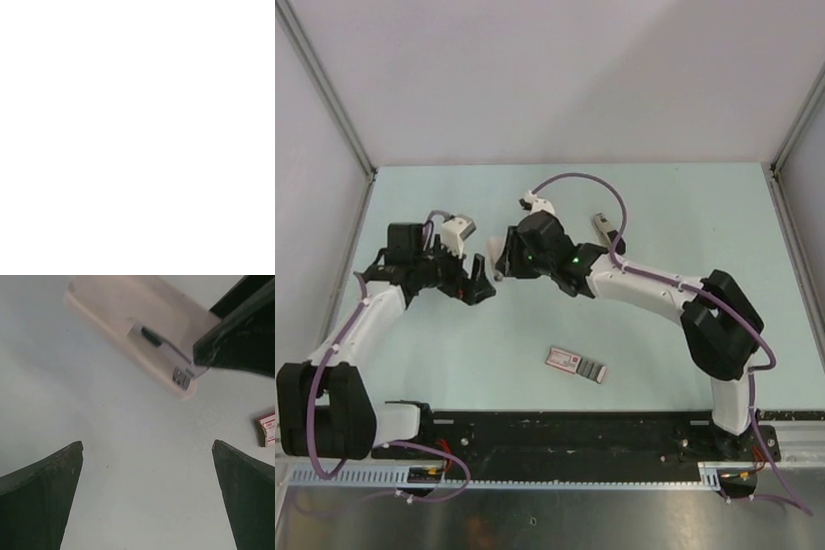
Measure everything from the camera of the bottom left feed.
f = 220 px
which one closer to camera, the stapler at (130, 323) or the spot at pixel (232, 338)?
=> The spot at pixel (232, 338) is closest.
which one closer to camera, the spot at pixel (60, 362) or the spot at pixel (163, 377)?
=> The spot at pixel (163, 377) is closest.
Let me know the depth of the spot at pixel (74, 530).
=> Approximately 0.246 metres.
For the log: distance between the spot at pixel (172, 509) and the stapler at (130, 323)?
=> Just about 0.223 metres.
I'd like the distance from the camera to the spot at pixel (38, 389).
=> The camera is 0.245 metres from the spot at pixel (38, 389).
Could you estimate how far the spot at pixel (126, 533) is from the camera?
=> The depth is 0.257 metres.
